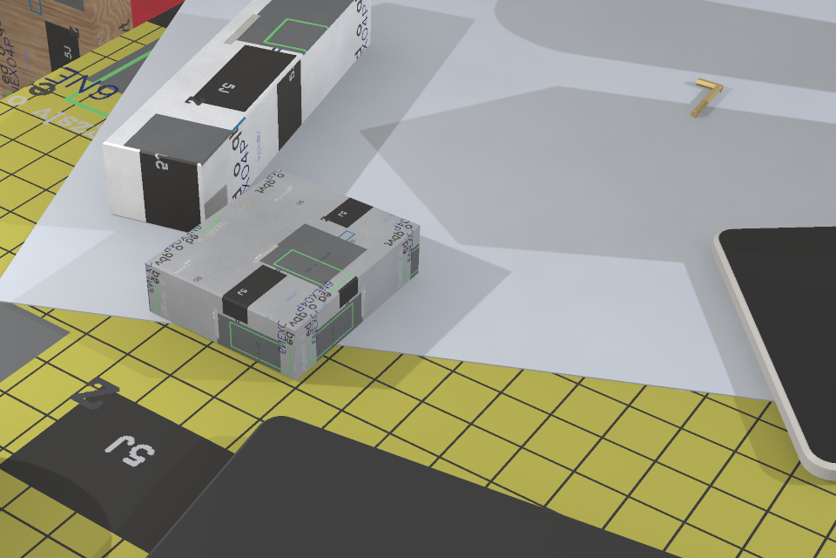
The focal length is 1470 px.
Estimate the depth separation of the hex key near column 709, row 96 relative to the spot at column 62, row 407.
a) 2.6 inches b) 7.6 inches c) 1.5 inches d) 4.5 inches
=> b)
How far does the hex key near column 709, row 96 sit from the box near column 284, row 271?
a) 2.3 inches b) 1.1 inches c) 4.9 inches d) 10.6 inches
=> d)
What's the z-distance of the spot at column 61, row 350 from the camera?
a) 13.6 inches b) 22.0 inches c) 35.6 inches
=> b)
